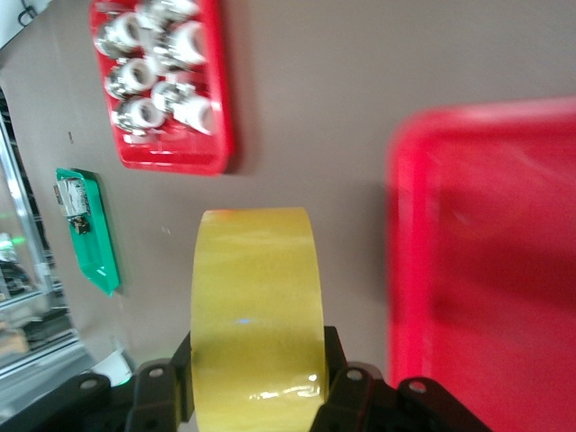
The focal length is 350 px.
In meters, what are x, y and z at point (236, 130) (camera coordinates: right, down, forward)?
(-0.066, -0.107, 0.428)

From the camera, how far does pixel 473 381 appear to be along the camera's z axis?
294mm

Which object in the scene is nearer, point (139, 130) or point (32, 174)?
point (139, 130)

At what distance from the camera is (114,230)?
0.841 m

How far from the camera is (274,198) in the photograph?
1.353ft

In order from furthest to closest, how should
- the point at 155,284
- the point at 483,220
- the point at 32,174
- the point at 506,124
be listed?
the point at 32,174
the point at 155,284
the point at 483,220
the point at 506,124

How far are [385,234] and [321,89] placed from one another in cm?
14.8

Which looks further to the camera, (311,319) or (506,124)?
(506,124)

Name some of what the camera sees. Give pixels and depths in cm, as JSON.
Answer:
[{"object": "roll", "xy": [258, 310], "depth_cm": 12.5}]

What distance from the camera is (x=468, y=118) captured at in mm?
221

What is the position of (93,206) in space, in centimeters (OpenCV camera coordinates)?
(-47.5, -2.6, 83.3)

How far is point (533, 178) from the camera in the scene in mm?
228

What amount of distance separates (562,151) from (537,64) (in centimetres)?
5.6

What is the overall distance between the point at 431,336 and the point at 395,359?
3.9 centimetres

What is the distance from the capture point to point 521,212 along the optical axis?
0.237 m

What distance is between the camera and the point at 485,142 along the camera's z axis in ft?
0.788

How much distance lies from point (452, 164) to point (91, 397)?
0.845ft

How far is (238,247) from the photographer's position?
0.455 feet
